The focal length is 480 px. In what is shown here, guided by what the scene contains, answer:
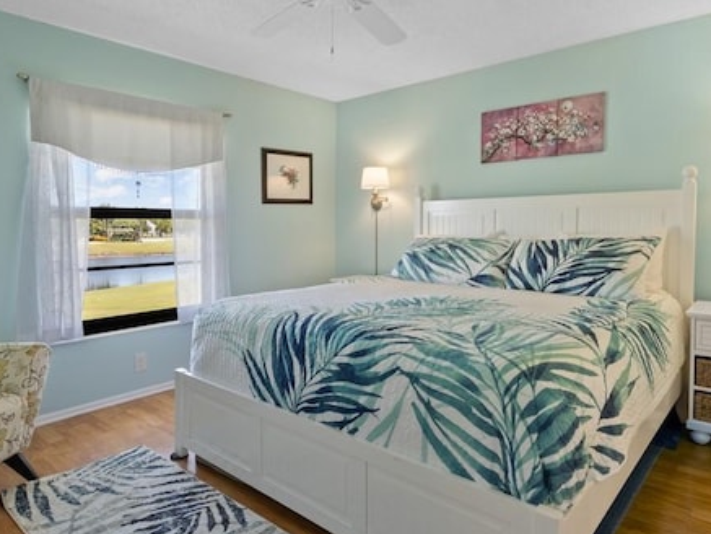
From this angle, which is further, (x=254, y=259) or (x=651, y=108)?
(x=254, y=259)

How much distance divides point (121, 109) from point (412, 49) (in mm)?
2040

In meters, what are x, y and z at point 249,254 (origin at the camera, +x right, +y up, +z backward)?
(-0.89, 0.11, -4.18)

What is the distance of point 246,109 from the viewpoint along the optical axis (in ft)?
13.3

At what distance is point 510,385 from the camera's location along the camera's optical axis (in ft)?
4.53

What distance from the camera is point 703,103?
2.71m

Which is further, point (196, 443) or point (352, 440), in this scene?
point (196, 443)

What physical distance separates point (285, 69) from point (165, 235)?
1595 mm

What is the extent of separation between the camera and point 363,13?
7.31 ft

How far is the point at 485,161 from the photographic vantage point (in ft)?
12.3

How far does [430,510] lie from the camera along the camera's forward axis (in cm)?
155

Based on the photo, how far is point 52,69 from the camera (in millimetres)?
3092

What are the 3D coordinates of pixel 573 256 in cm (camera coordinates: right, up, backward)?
(126, 6, -266)

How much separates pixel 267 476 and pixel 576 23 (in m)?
3.05

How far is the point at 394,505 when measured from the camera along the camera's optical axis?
64.9 inches

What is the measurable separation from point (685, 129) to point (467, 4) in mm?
1561

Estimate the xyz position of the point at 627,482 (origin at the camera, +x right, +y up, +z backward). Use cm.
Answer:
(126, -99, -218)

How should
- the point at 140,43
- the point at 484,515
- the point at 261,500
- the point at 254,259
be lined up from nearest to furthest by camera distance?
1. the point at 484,515
2. the point at 261,500
3. the point at 140,43
4. the point at 254,259

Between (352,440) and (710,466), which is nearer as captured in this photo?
(352,440)

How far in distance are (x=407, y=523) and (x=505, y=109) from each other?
9.90 ft

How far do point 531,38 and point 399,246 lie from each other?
2.05m

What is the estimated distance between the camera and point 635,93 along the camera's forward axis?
2.96m

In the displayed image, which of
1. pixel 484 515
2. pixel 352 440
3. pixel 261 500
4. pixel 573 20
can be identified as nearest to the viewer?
pixel 484 515
